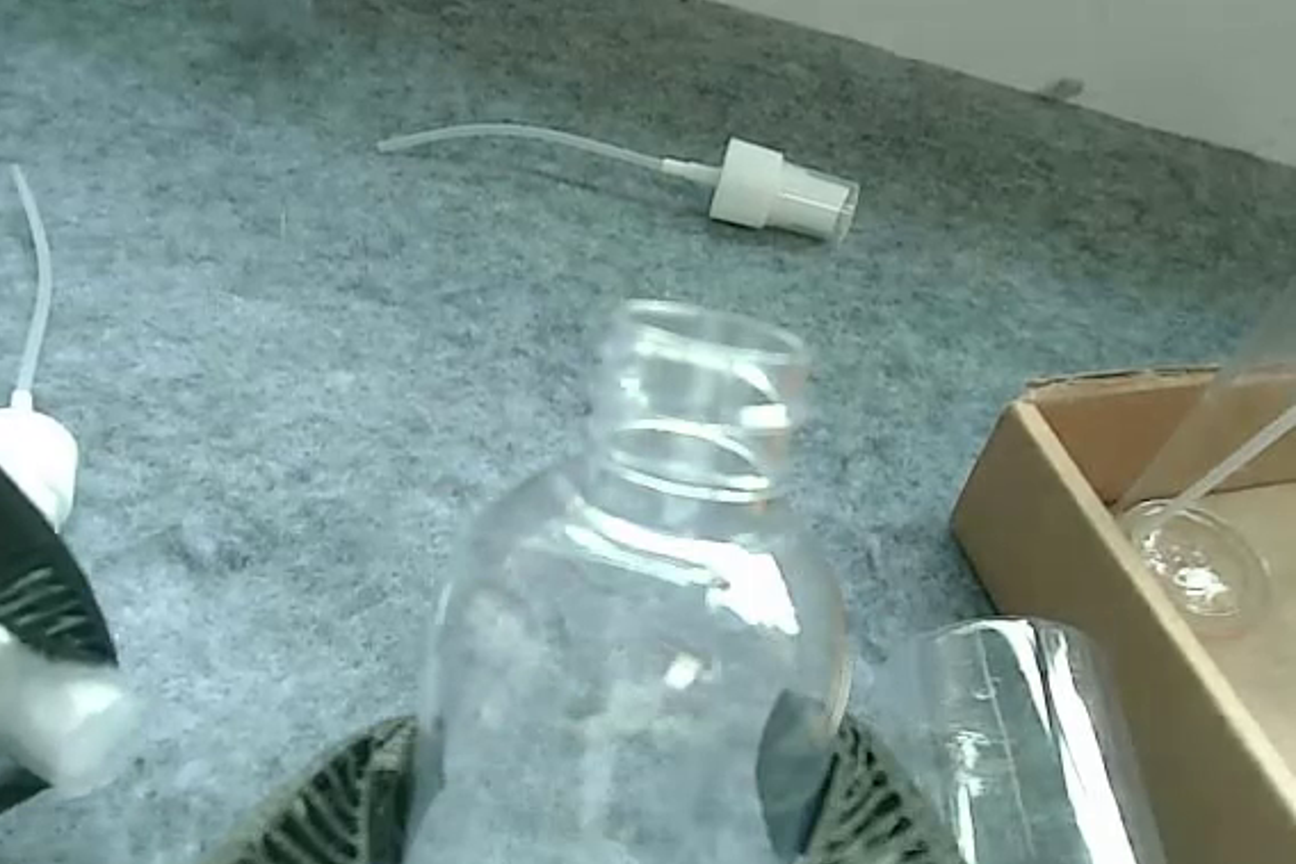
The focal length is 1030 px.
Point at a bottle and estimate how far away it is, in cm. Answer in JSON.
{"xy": [640, 669], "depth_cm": 11.2}
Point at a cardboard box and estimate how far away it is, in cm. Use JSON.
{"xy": [1208, 703], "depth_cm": 17.6}
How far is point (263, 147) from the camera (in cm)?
31.6
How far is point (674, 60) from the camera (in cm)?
37.5
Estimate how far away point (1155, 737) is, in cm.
19.0
